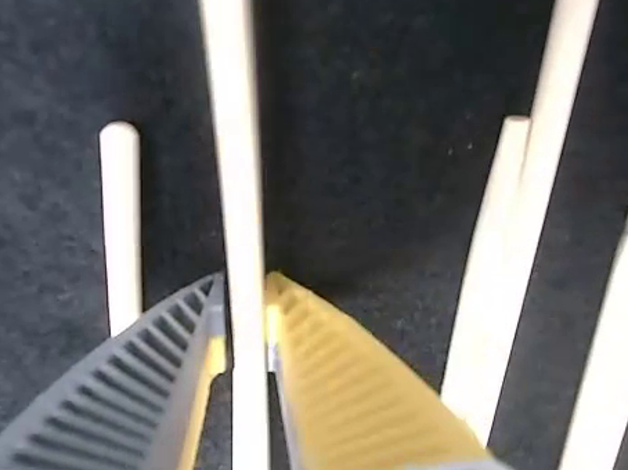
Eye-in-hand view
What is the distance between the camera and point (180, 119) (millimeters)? Around 100 mm.
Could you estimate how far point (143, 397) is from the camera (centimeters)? Estimated at 9 cm.
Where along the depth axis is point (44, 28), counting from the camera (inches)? 4 in.
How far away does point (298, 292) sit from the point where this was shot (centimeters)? The camera is 11 cm from point (298, 292).
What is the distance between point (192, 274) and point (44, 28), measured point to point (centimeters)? Best guess: 5 cm.
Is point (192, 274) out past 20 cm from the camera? no
